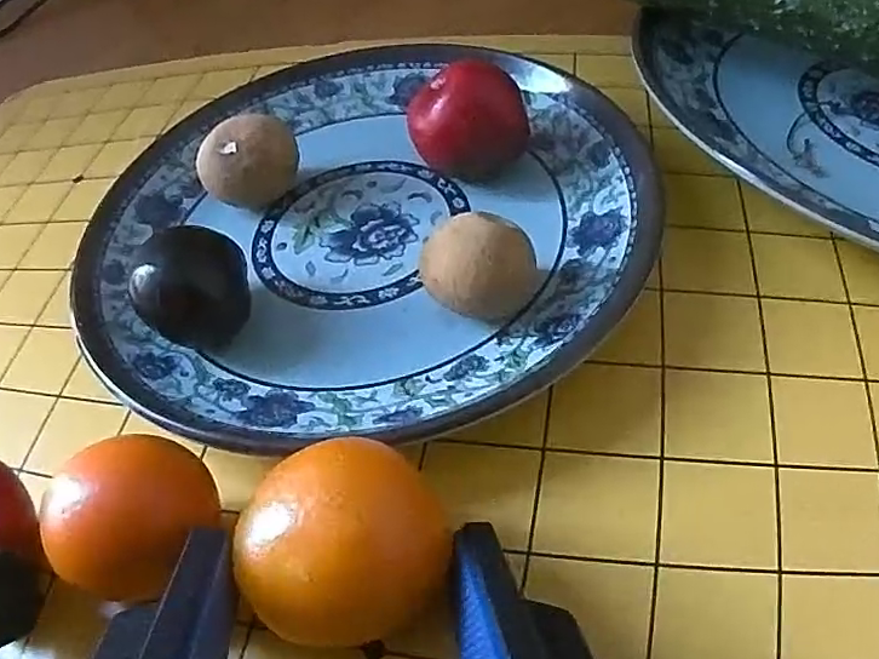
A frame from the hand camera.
Question: In terms of distance to the camera, which is greater: the apple located at (469, 127) or the brown ball located at (476, 264)?
Answer: the apple

Question: Please check if the brown ball located at (476, 264)'s width goes beyond 5 centimeters. (yes/no)
Answer: no

Question: How far into the scene is the fruit plate located at (342, 345), counting from the camera? No need to be exact.
Answer: around 16 centimeters

